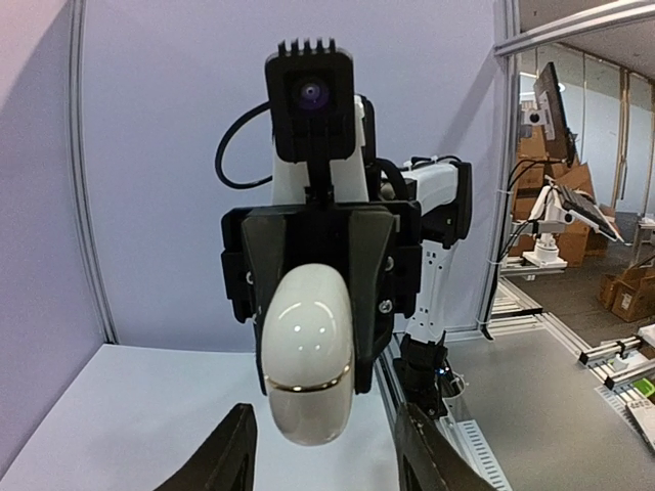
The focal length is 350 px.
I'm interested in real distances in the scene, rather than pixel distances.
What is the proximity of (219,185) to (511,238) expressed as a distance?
2.371 ft

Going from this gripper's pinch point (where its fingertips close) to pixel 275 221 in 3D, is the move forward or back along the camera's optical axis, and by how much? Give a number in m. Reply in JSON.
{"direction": "forward", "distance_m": 0.063}

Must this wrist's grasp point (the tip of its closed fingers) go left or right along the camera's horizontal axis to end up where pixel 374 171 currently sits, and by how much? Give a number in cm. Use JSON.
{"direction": "right", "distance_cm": 3.8}

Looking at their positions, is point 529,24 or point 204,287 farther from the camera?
point 529,24

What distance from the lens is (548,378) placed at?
648 mm

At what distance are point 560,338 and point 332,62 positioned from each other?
1.01 meters

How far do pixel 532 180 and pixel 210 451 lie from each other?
401.0 cm

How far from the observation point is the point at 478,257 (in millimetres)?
822

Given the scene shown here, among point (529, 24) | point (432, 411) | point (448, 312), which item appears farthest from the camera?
point (529, 24)

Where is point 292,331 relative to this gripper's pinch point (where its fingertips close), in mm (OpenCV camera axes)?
(-8, -31, -13)

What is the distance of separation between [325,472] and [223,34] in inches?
33.73

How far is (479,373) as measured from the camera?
701 millimetres

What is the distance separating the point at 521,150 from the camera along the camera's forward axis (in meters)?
0.74

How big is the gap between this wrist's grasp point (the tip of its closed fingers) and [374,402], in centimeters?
61.7

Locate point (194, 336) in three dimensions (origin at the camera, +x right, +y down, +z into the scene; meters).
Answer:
(-0.337, 0.248, 0.839)

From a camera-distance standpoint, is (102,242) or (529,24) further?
(529,24)

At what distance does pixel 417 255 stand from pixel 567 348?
2.905 feet

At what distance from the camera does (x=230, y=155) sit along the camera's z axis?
28.15 inches

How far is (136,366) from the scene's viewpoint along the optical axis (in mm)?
701

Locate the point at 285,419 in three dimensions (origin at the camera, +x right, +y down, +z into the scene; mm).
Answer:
(-10, 46, 81)

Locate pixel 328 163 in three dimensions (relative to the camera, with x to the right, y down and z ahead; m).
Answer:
(0.002, -0.037, 0.161)

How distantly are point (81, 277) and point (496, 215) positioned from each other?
1.05 m

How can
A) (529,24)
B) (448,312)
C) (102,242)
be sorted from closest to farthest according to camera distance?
(102,242) < (448,312) < (529,24)

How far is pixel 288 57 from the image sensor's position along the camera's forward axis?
12.4cm

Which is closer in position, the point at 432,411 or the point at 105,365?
the point at 432,411

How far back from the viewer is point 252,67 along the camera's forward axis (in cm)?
65.9

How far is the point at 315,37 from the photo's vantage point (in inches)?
25.49
